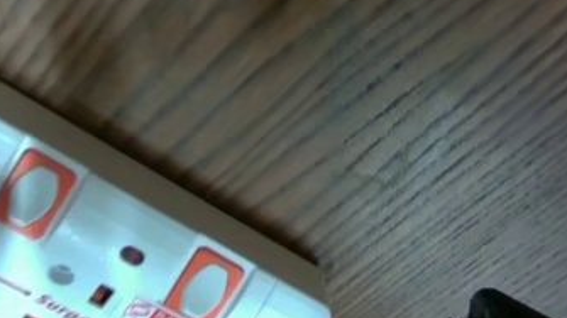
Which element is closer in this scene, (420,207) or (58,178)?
(58,178)

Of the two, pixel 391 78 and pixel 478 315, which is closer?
pixel 478 315

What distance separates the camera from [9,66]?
0.144 m

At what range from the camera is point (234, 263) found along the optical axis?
158 mm

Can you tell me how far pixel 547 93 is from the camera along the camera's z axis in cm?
16.1

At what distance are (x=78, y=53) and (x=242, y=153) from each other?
0.055 meters

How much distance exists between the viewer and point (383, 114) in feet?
0.526

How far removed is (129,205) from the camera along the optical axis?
0.480 ft

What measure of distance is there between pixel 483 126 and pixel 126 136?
0.336 ft

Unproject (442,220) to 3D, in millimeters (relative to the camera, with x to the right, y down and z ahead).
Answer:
(48, 19, 180)

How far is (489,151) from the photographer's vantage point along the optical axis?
0.555 feet

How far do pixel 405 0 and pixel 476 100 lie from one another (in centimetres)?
3.6

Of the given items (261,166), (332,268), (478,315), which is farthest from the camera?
(332,268)

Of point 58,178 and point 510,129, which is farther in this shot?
point 510,129

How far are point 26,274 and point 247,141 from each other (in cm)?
7.3

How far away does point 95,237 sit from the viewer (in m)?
0.145

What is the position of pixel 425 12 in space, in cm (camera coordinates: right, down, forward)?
(3.6, -3.8, 14.7)

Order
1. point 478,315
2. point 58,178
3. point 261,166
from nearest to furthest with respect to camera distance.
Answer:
point 478,315
point 58,178
point 261,166

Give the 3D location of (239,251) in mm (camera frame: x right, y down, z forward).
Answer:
(-13, 26, 160)

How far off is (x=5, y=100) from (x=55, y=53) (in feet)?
0.061

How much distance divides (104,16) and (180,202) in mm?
57

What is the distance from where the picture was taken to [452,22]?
14.9 centimetres

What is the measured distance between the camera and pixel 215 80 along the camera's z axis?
15.1cm
